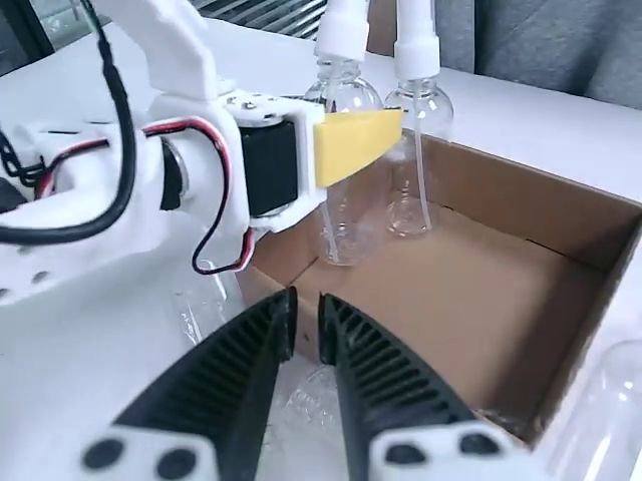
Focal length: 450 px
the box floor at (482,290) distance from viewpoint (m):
0.286
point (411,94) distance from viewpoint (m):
0.247
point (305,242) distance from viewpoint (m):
0.299
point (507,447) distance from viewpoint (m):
0.075
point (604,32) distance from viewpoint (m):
0.407
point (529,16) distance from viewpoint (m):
0.448
